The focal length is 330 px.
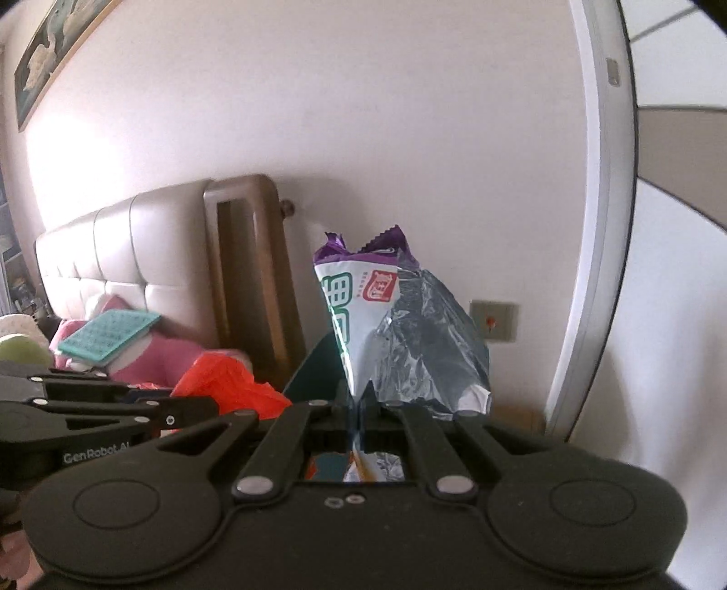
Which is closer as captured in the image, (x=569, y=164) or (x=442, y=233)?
(x=569, y=164)

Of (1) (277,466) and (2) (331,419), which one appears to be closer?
(1) (277,466)

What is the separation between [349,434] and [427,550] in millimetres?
54

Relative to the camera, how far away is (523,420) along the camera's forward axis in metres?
0.598

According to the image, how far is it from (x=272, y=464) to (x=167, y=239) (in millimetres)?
697

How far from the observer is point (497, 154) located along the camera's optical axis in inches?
16.91

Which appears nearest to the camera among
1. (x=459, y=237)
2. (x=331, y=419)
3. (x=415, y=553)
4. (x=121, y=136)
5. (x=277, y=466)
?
(x=415, y=553)

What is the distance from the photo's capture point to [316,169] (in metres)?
0.545

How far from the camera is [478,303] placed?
56.4 centimetres

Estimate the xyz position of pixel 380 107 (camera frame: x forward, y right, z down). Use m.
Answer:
(0.454, 0.040, -0.316)

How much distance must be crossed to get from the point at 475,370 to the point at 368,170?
0.460m

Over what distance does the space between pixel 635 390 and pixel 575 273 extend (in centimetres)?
23.4

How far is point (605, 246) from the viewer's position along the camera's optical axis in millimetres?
376

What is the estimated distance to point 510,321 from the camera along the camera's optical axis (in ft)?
1.825

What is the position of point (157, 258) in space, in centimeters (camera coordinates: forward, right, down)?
(65.3, -44.0, -11.8)

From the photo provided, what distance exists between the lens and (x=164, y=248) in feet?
2.079

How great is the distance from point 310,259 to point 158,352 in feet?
1.245

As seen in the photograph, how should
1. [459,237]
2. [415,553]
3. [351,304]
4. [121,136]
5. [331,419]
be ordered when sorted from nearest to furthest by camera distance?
[415,553], [331,419], [351,304], [459,237], [121,136]

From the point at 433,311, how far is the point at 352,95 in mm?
469

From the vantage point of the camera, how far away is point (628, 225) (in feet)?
1.127

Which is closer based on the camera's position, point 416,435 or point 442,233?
point 416,435

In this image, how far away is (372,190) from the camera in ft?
1.748

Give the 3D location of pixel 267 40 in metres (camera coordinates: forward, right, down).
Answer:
(0.442, -0.156, -0.485)
